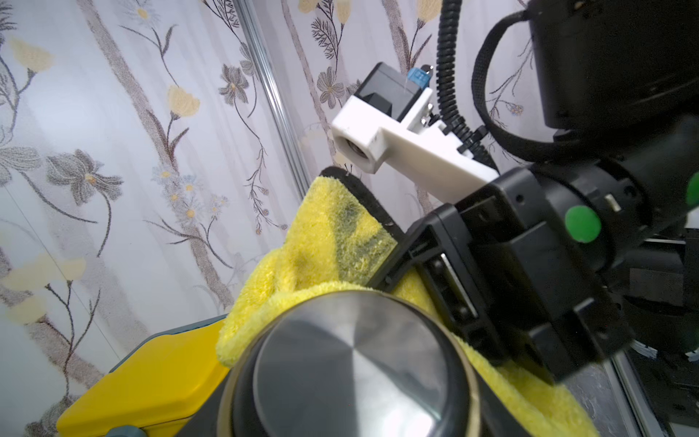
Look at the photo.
the lid at (352, 362) vs the surface at (109, 37) closest ... the lid at (352, 362)
the surface at (447, 243) depth estimate ... 9.9 centimetres
the surface at (501, 66) camera depth ... 54.6 centimetres
the surface at (176, 94) depth estimate ... 60.3 centimetres
the surface at (270, 135) depth (from camera) ... 81.3 centimetres
the surface at (224, 337) depth value ... 10.4 centimetres
